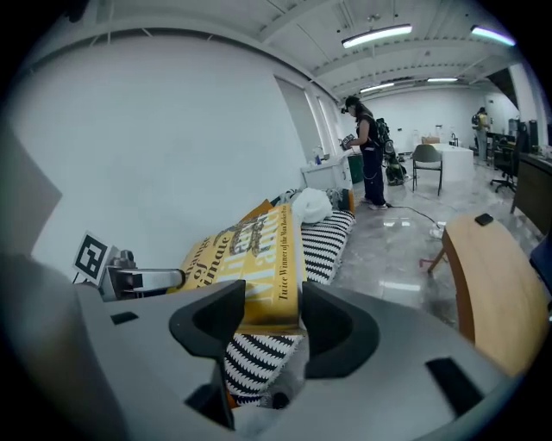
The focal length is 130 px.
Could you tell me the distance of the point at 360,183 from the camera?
237.2 centimetres

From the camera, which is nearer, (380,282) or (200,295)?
(200,295)

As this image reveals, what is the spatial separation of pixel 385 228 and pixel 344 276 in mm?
765

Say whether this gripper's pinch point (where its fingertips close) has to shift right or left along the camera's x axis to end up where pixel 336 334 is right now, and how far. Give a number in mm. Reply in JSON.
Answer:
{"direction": "right", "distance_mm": 38}

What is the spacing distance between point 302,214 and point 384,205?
1371mm

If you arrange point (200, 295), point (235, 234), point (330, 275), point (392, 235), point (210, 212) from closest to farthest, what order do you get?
point (200, 295), point (235, 234), point (330, 275), point (210, 212), point (392, 235)

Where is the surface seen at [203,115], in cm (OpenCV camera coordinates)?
(-53.8, -75.4, 72.1)

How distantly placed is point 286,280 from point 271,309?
0.025m

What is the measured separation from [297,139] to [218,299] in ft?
6.411

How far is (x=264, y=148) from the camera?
116.7 cm

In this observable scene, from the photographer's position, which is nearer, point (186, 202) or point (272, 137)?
point (186, 202)

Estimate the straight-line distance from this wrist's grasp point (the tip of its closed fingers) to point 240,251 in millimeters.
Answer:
46

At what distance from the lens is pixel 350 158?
2.081 meters

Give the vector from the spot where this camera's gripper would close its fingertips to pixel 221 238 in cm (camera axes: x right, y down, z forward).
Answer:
(-7.1, -2.6, 6.6)

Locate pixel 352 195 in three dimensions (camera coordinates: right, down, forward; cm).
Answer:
(68.7, -21.2, 107.9)

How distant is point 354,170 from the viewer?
2.224 metres

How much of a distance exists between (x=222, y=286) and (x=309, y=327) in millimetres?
67

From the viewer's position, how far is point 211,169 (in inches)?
31.91

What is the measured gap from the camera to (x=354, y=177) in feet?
7.616

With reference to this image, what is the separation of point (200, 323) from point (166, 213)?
824 mm

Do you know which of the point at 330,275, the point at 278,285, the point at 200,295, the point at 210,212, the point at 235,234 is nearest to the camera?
the point at 200,295

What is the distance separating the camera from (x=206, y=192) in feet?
2.595

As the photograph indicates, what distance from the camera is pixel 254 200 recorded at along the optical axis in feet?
3.539

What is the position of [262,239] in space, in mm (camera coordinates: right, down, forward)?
(-15, 21, 131)

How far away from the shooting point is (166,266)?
1.974 feet

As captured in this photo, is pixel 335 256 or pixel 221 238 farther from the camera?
pixel 335 256

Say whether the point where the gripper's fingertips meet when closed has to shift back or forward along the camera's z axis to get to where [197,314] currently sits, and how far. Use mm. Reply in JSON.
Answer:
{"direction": "back", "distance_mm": 59}
